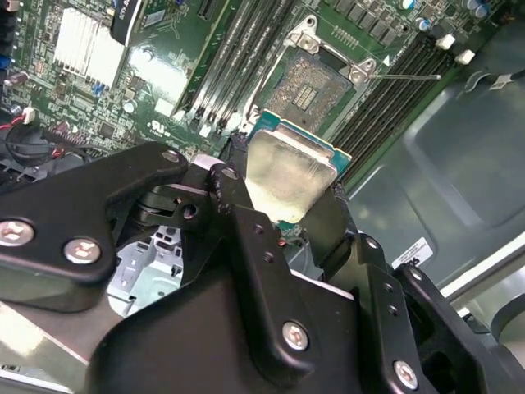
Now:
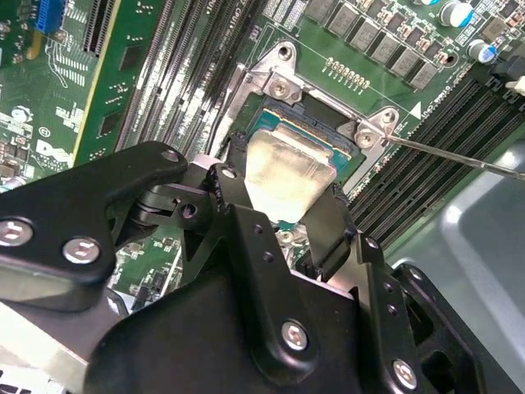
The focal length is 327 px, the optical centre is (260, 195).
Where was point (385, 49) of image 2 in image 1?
[367, 20]
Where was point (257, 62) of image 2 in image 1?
[294, 27]
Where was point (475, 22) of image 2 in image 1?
[418, 7]
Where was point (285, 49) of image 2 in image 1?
[310, 20]
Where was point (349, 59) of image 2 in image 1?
[347, 27]
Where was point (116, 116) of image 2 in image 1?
[211, 55]
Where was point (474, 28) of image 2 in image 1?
[417, 11]
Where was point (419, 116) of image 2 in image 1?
[388, 64]
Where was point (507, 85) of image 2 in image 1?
[436, 44]
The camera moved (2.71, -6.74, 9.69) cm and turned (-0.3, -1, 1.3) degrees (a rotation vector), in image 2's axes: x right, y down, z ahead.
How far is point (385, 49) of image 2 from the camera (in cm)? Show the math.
Same point in image 1: (367, 20)
Lens distortion: small
With the camera's turn undone = (367, 20) rotated by (0.3, 1, -1.3) degrees = (370, 14)
Parallax in y = 14 − 49 = -35 px
Pixels from centre = 14 − 195 = -181 px
Depth = (focal length × move down − pixels from centre × move ahead) ÷ parallax = (327 × (-6.74) − (-181) × 9.69) ÷ (-35) = (-2203.98 − (-1753.89)) ÷ (-35) = -450.09 ÷ (-35) = 12.9 cm
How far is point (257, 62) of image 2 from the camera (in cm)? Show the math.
Same point in image 1: (294, 27)
Lens distortion: small
With the camera's turn undone = (294, 27) rotated by (0.3, 1, -1.3) degrees = (296, 24)
Parallax in x = 296 − 257 = 39 px
Pixels from centre = 296 − 260 = 36 px
Depth = (focal length × move right − pixels from centre × move ahead) ÷ parallax = (327 × 2.71 − 36 × 9.69) ÷ 39 = (886.17 − 348.84) ÷ 39 = 537.33 ÷ 39 = 13.8 cm
